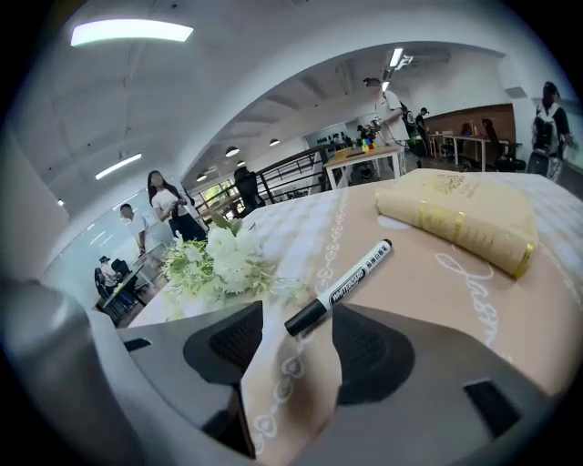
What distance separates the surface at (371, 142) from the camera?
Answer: 142.2 cm
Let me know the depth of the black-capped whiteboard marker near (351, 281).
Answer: 12.8 cm
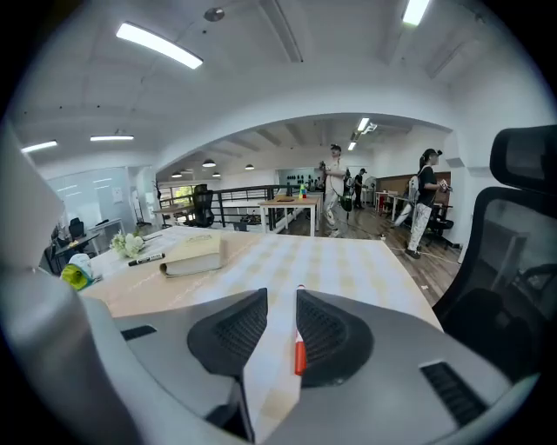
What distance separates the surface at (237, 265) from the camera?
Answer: 32.7 cm
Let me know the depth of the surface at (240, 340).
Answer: 6.7 cm
